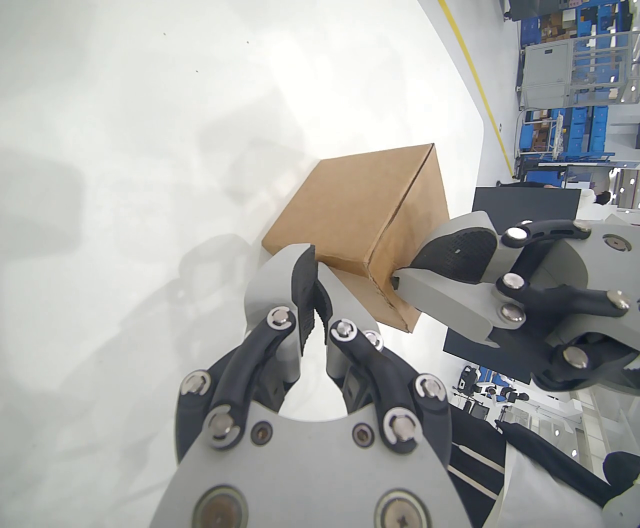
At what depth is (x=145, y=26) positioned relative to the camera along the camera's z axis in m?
0.094

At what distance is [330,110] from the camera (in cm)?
17.9

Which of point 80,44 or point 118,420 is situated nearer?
point 80,44

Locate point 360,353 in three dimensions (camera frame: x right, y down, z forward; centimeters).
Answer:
(1.6, 2.8, 7.6)

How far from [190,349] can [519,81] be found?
689.0cm

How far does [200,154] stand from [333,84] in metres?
0.121

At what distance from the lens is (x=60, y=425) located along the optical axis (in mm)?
97

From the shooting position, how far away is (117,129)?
3.78 inches

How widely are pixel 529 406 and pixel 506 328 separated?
23.249ft

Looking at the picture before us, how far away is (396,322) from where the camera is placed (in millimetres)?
152

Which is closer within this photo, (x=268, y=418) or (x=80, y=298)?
(x=268, y=418)

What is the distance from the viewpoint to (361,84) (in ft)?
0.647

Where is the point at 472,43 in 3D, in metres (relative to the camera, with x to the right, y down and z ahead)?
(1.587, -2.216, 2.150)

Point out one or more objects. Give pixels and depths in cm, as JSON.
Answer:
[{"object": "carton", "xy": [358, 209], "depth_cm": 13.0}]

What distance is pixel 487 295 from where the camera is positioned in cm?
10.1

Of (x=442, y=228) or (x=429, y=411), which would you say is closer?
(x=429, y=411)

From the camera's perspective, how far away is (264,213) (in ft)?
0.510

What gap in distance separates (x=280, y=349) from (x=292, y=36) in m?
0.187
